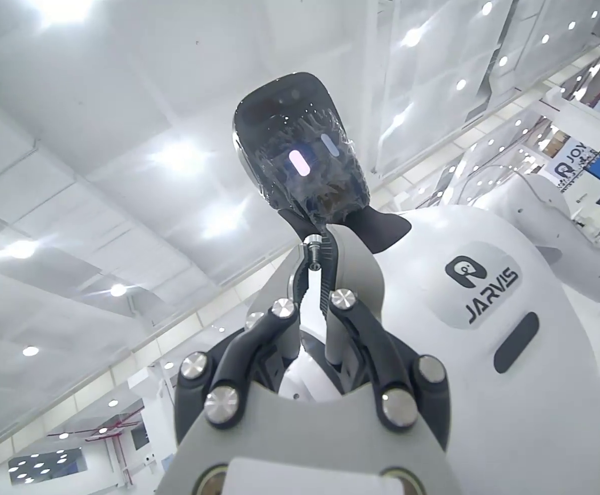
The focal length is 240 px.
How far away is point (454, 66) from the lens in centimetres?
373.4

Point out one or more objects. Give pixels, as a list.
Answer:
- small metal screw [315, 250]

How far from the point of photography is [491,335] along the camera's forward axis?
0.192 m

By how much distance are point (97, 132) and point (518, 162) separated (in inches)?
290.54

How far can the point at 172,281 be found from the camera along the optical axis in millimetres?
4409

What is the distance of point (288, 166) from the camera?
0.320 metres

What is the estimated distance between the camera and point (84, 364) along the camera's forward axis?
165.64 inches

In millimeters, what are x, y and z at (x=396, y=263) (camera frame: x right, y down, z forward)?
(109, 17, 260)

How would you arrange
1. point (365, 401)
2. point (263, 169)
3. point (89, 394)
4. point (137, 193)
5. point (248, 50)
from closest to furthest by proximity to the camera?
1. point (365, 401)
2. point (263, 169)
3. point (248, 50)
4. point (137, 193)
5. point (89, 394)

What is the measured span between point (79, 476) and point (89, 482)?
219 mm

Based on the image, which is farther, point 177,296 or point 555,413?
point 177,296

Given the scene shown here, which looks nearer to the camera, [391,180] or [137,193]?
[137,193]

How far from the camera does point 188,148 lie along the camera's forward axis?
3199 mm

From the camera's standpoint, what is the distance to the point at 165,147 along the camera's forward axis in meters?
3.092

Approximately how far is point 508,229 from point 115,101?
11.896ft

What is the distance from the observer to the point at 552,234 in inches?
13.05

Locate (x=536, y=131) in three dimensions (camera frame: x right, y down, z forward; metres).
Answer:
(4.887, -2.381, 4.464)

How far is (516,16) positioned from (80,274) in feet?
25.872
